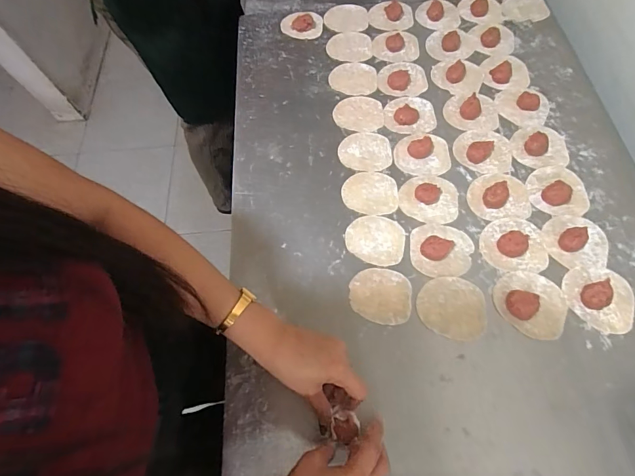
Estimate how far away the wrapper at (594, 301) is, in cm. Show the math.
Edge pixels: (566, 300), (634, 300)
Physical size ≈ 8.6 cm
Size in pixels = 634 − 566 = 68 px
Focal length ≈ 380 px
Distance from the camera = focal length × physical size / size in pixels = 380 × 8.6 / 68 = 48.1 cm
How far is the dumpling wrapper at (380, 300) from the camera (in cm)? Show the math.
Edge pixels: (348, 297), (412, 297)
Physical size ≈ 8.1 cm
Size in pixels = 412 − 348 = 64 px
Distance from the camera = focal length × physical size / size in pixels = 380 × 8.1 / 64 = 48.1 cm
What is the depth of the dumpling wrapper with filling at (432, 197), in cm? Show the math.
Edge pixels: (398, 201), (458, 201)
Physical size ≈ 8.6 cm
Size in pixels = 458 − 398 = 60 px
Distance from the camera = focal length × physical size / size in pixels = 380 × 8.6 / 60 = 54.5 cm
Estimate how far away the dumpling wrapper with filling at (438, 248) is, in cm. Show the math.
Edge pixels: (409, 250), (474, 250)
Physical size ≈ 8.6 cm
Size in pixels = 474 − 409 = 65 px
Distance from the camera = focal length × physical size / size in pixels = 380 × 8.6 / 65 = 50.3 cm
